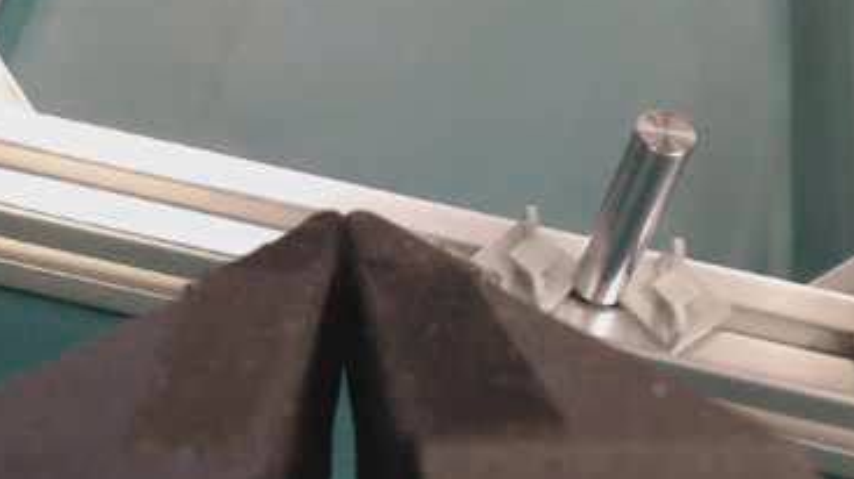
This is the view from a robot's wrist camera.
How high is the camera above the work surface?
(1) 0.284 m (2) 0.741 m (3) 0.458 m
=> 1
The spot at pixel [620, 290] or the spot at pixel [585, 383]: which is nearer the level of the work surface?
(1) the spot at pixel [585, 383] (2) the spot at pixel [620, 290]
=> 2
